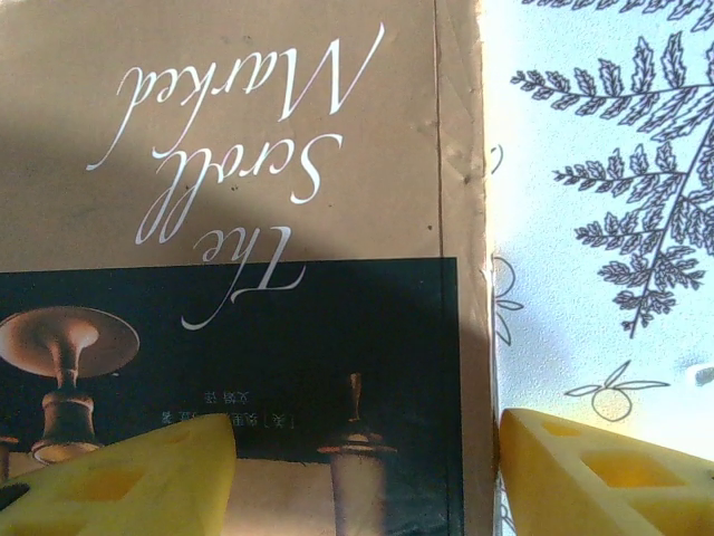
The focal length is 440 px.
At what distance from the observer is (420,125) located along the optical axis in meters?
0.080

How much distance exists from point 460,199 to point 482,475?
2.06 inches

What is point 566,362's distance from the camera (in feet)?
0.284

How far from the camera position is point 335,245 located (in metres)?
0.086

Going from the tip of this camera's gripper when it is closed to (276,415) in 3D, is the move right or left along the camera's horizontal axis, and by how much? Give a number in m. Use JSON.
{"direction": "left", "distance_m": 0.019}

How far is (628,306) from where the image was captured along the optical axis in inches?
3.18

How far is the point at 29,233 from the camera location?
0.337ft

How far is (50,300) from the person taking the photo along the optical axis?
0.334ft

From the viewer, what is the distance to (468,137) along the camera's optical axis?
7.9 centimetres

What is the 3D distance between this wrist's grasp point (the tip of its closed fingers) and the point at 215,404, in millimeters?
33

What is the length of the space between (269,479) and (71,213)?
0.075m

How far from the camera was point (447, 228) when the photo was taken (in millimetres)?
80

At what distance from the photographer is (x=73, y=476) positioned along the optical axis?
0.217 feet

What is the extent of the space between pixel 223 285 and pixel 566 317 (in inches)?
2.77

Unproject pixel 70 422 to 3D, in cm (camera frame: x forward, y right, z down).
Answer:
(10.2, -6.9, 3.7)

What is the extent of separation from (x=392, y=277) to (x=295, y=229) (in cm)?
2.2

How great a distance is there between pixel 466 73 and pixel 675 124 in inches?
1.47

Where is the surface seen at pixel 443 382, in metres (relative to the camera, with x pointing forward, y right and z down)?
(0.083, 0.016, 0.022)

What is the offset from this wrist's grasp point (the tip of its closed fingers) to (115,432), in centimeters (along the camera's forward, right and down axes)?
(0.7, -5.8, 0.3)

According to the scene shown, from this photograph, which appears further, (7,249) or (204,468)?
(7,249)

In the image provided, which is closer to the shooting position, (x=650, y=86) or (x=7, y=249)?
(x=650, y=86)

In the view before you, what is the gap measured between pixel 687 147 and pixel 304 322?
0.077 meters

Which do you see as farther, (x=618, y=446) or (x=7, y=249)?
(x=7, y=249)

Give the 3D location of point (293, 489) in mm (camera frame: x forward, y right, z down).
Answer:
(90, -14, 46)
